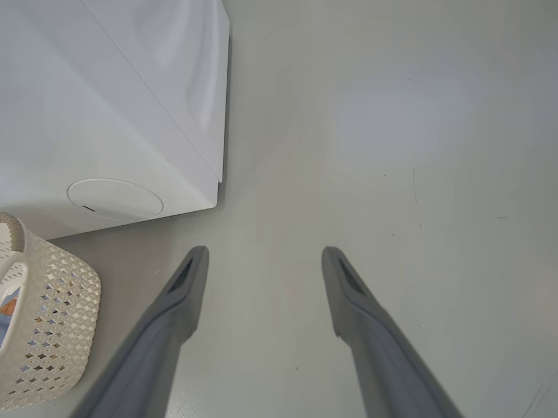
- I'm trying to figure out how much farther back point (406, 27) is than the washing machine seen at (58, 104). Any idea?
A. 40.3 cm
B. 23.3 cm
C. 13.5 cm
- B. 23.3 cm
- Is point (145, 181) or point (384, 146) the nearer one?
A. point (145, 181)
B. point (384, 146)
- A. point (145, 181)
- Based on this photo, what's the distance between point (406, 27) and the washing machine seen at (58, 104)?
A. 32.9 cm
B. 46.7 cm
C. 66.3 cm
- B. 46.7 cm
